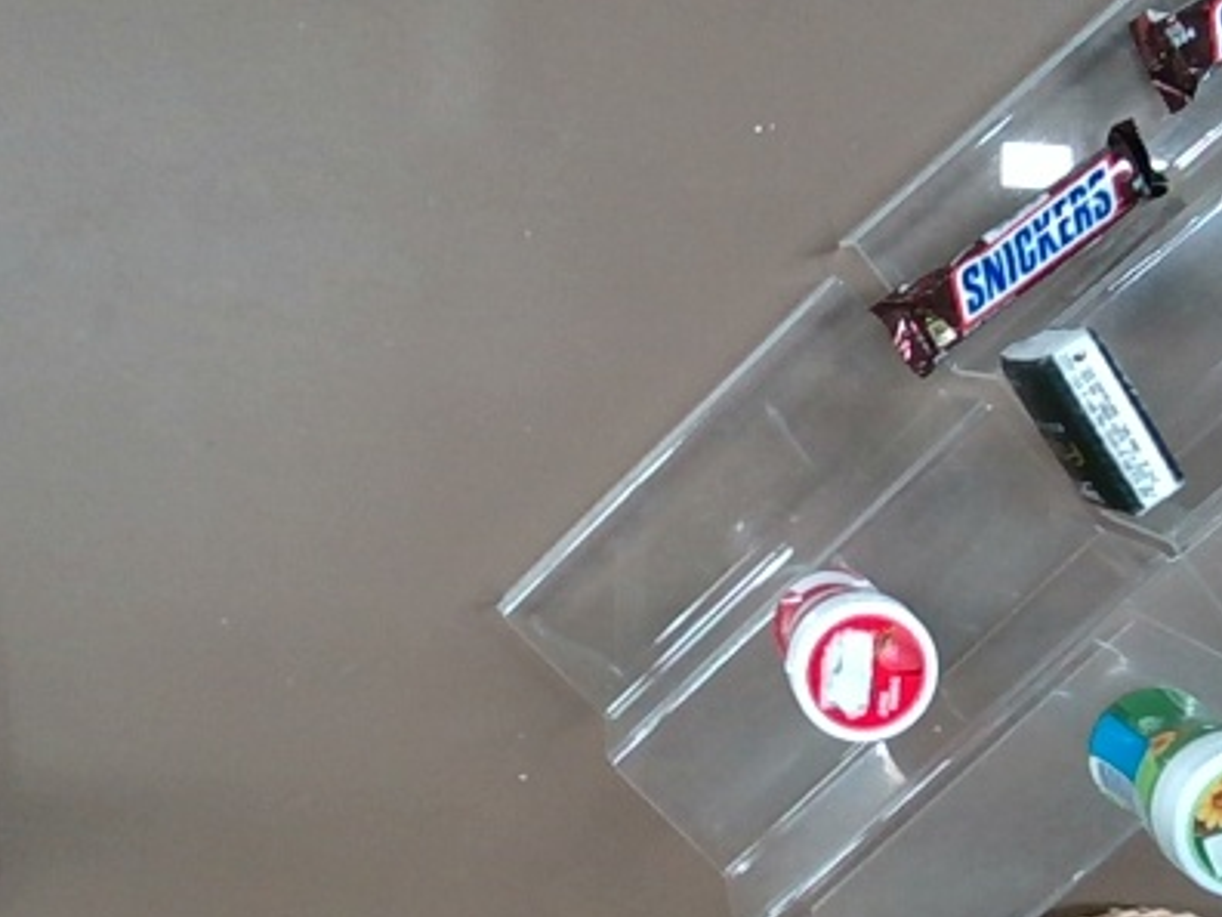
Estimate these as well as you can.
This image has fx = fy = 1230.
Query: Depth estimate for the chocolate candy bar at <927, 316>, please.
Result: It's 51.0 centimeters away.
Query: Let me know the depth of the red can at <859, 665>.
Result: Somewhere near 40.9 centimeters.
